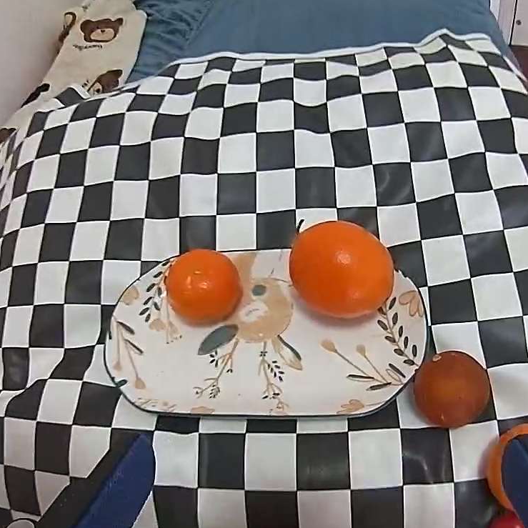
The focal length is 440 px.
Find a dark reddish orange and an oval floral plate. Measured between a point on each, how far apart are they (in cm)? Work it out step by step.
Dark reddish orange: pixel (450, 387), depth ≈ 29.2 cm
Oval floral plate: pixel (272, 386), depth ≈ 34.9 cm
Difference across the image ≈ 12.8 cm
Depth difference = 34.9 − 29.2 = 5.7 cm
Straight-line distance = √(difference across the image² + depth difference²) = √(12.8² + 5.7²) = 14.0 cm
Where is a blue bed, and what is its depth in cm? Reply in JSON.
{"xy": [329, 7], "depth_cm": 114.2}
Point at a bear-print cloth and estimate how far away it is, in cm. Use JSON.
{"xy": [93, 36], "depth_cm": 111.2}
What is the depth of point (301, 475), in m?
0.306
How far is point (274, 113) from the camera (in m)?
0.428
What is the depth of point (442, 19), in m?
1.055
